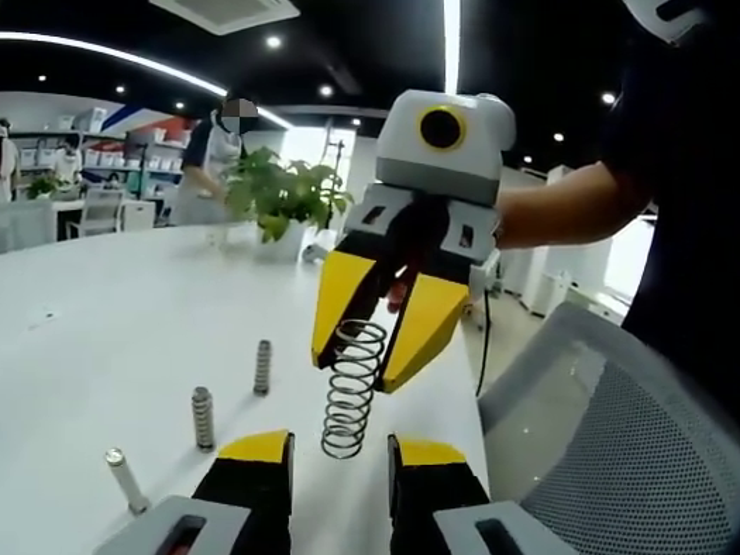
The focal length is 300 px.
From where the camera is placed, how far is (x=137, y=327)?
1.001 ft

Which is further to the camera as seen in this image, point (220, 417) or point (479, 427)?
point (479, 427)

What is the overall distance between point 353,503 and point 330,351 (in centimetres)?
15.3

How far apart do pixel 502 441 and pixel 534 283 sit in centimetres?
508.6

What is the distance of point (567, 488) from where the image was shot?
0.502 ft

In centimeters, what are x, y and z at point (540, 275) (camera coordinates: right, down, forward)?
(288.5, -7.4, 443.8)

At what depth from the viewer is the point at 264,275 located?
2.188ft

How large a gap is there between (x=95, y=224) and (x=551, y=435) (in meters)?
3.06

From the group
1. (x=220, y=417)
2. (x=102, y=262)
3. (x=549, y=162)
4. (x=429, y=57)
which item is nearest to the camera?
(x=220, y=417)

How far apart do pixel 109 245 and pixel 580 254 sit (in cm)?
563.0

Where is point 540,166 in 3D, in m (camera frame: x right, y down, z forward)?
(3.249, -2.118, 4.691)

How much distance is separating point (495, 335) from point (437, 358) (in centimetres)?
316.3

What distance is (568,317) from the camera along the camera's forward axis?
0.29 meters

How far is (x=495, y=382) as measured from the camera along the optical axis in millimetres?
346

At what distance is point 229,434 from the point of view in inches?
7.81

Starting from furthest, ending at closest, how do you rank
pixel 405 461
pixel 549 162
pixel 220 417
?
pixel 549 162 > pixel 220 417 > pixel 405 461

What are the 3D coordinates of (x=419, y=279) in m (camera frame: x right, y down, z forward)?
(0.018, 0.001, 0.110)

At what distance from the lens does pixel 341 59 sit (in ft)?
10.09

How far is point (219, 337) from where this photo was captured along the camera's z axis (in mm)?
348

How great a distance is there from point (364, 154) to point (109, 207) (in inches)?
162.96

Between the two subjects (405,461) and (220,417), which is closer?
(405,461)

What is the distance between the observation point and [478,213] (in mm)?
162

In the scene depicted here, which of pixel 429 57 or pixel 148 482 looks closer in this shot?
pixel 148 482
